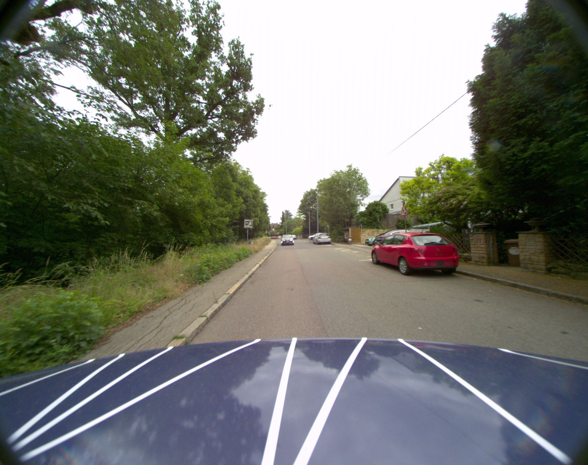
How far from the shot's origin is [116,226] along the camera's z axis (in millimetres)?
7938

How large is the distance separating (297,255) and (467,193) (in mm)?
10025

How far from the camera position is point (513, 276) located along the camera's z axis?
618 centimetres

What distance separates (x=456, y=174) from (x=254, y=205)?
20.8 meters

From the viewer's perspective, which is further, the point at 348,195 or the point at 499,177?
the point at 348,195

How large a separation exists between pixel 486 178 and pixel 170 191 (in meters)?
11.3

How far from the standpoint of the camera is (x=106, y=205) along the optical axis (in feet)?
21.4

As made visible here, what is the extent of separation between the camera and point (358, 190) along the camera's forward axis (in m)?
28.6

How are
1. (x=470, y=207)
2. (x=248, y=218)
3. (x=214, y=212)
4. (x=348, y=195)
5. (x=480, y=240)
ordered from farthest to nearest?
1. (x=348, y=195)
2. (x=248, y=218)
3. (x=214, y=212)
4. (x=470, y=207)
5. (x=480, y=240)

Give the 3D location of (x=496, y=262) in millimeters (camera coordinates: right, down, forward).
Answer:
(7159, 986, 7331)

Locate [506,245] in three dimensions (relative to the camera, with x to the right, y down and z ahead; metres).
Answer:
(7.35, 0.38, 7.17)

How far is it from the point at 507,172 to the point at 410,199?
840 centimetres

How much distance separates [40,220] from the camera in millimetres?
7467

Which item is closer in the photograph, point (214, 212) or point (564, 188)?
point (564, 188)

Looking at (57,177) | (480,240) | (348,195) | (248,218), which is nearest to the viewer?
(57,177)

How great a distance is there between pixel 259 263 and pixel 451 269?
8.42m

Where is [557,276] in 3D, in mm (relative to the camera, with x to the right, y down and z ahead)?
(6886, 1088, 5420)

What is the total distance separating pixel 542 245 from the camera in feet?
18.7

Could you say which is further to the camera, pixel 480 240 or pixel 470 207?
pixel 470 207

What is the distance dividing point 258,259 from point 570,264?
11997mm

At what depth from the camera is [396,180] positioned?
111 feet

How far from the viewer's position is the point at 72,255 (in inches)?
262

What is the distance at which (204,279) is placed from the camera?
663 cm
